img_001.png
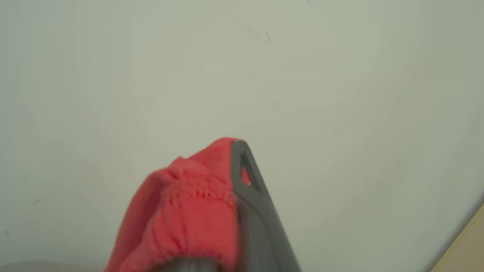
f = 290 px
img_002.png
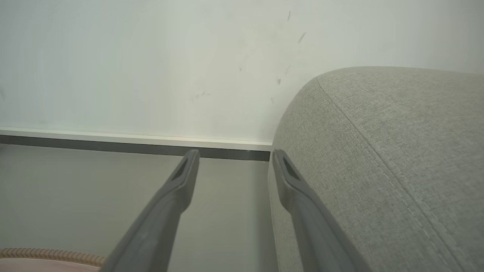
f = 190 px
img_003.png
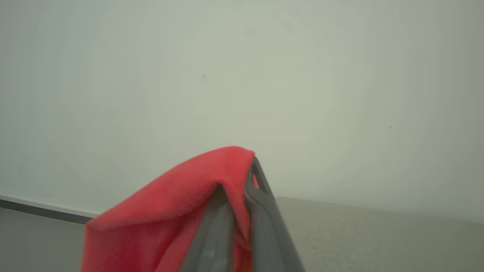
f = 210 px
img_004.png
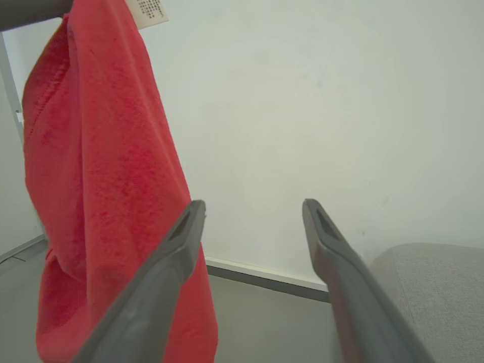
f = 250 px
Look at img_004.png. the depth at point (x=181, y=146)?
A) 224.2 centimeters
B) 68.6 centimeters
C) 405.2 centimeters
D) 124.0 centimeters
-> B
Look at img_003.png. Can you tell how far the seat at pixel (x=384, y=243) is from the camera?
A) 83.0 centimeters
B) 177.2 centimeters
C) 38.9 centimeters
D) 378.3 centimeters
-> C
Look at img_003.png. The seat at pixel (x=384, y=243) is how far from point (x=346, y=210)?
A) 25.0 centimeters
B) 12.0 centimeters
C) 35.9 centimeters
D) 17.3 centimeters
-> B
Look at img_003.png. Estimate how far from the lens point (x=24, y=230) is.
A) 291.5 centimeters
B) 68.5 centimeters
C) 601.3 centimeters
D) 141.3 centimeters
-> B
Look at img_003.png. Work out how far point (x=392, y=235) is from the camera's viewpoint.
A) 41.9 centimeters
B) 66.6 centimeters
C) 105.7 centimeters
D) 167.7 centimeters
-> A
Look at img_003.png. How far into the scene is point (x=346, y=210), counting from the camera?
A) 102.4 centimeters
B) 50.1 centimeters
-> B
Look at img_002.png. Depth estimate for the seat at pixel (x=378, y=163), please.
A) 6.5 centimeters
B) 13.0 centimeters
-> B
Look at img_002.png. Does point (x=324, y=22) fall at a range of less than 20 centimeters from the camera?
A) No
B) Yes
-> A
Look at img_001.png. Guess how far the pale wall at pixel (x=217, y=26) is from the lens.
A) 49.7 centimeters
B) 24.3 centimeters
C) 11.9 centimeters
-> A
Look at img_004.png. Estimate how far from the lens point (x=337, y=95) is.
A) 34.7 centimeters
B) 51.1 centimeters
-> B
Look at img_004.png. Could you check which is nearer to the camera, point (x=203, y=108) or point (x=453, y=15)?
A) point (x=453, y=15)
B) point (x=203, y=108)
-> A
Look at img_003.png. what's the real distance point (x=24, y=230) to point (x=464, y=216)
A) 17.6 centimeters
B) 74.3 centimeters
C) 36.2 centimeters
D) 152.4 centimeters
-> D
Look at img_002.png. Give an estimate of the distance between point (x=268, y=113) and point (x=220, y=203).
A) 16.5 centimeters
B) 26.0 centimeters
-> B
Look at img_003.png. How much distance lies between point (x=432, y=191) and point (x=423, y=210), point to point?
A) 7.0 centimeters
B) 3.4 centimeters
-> A
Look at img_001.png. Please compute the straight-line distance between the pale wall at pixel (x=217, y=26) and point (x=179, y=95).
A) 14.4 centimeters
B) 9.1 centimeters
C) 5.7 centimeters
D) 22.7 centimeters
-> A
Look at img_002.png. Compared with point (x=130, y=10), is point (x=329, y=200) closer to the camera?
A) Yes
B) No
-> A
